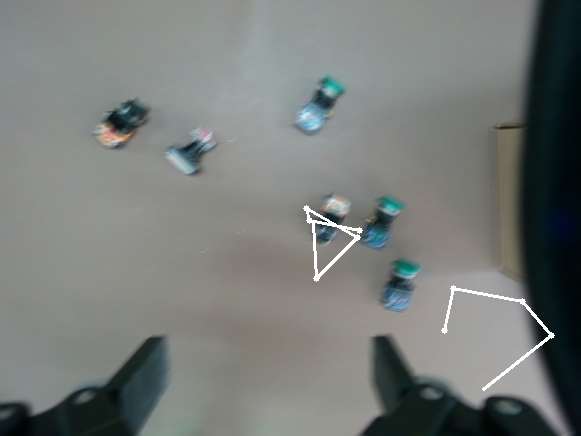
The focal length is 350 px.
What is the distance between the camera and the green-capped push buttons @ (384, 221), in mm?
~551 mm
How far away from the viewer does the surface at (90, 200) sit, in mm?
~548 mm
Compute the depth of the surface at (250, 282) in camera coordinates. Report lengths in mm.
~583 mm
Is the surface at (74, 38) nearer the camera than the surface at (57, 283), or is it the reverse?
The surface at (74, 38)
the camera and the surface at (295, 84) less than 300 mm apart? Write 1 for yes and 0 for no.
0
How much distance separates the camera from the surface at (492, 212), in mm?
~568 mm
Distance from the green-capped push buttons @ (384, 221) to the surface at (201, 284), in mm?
~314 mm
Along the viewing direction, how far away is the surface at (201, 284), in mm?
~581 mm
